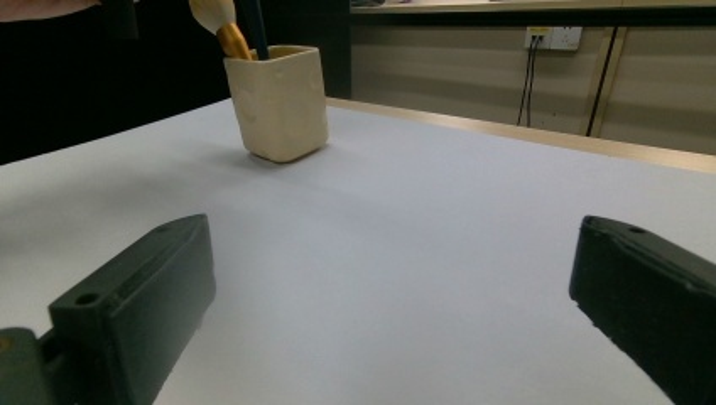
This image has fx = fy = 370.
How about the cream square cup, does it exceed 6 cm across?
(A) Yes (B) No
(A) Yes
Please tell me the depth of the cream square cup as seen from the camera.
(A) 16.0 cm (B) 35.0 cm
(B) 35.0 cm
